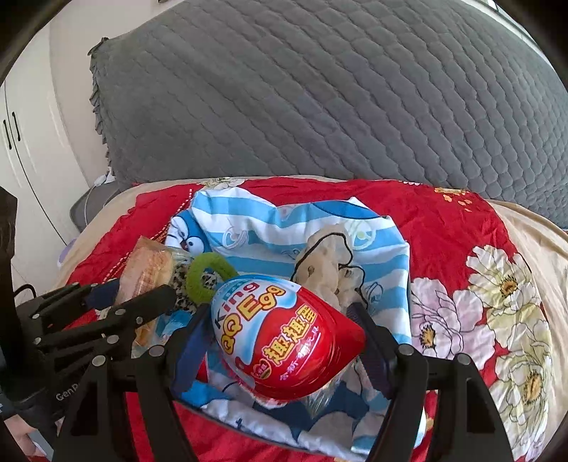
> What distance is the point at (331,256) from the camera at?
Looks like 16.9 centimeters.
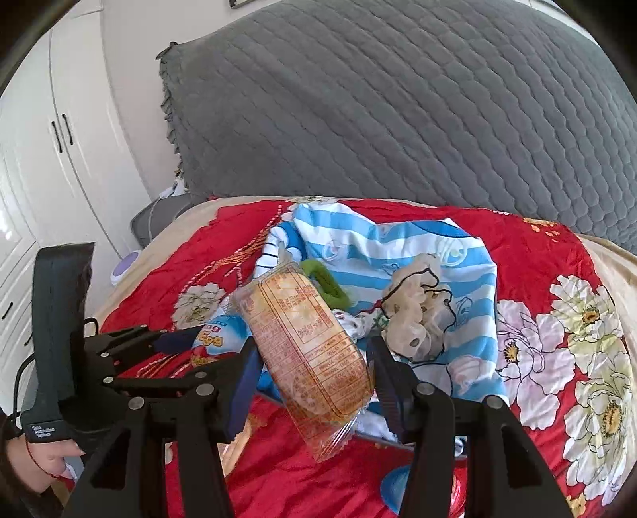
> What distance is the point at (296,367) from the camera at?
Looks like 10.3 centimeters.
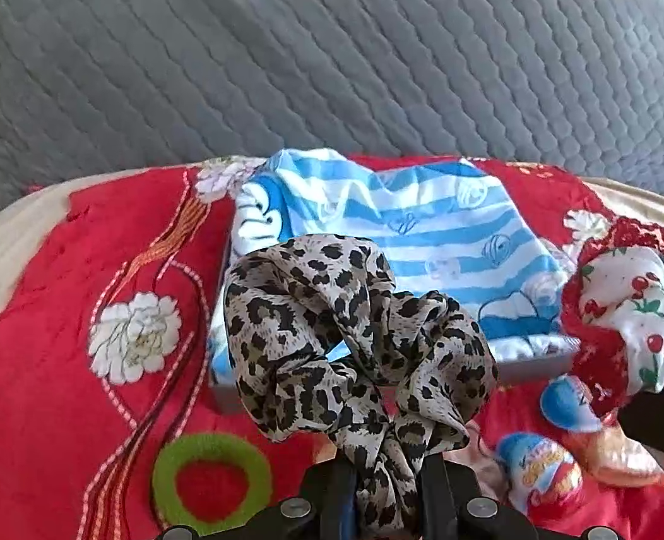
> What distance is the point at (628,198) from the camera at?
Looks like 60.8 centimeters.
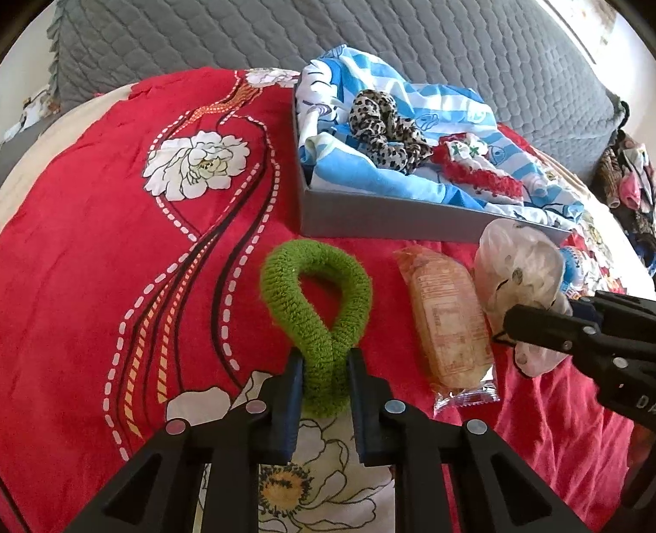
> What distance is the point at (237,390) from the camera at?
Looks like 10.9 centimeters.
